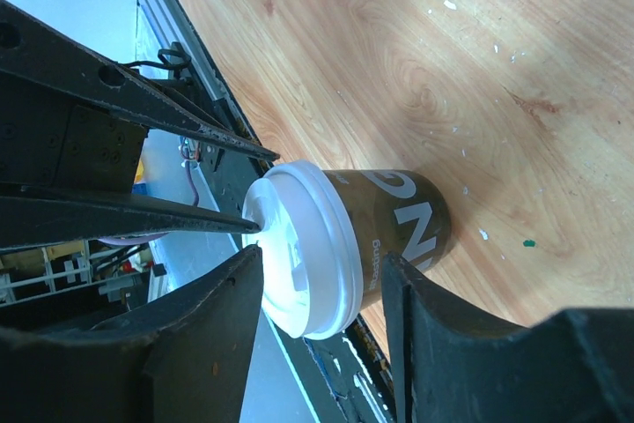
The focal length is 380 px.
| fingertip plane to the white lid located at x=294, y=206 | 2 cm. |
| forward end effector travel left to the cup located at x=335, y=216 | 2 cm. |
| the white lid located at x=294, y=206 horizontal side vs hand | Left. |
